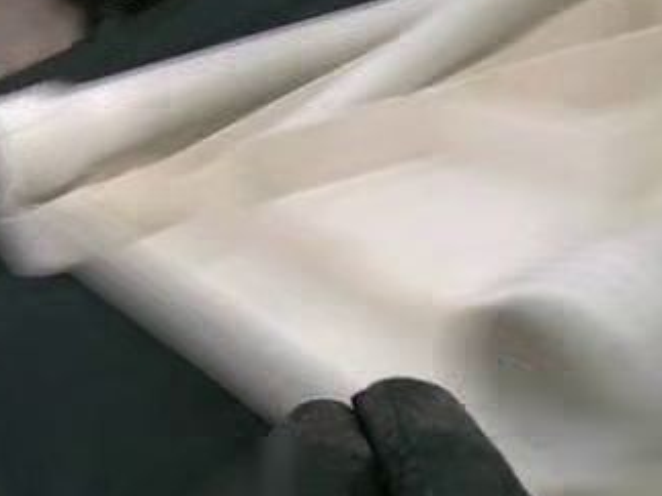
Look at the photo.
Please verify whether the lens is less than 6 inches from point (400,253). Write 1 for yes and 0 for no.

0

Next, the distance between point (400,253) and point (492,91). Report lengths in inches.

My estimate is 4.5 inches.

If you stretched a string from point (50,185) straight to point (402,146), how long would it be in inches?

Straight line: 6.6 inches.

